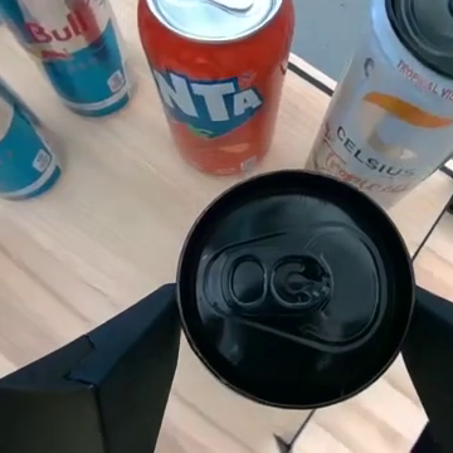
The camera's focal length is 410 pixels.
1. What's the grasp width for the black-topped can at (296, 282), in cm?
5.5 centimetres
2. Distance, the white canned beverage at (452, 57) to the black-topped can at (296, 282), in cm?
7.9 centimetres
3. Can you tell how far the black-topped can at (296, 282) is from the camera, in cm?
9.7 centimetres
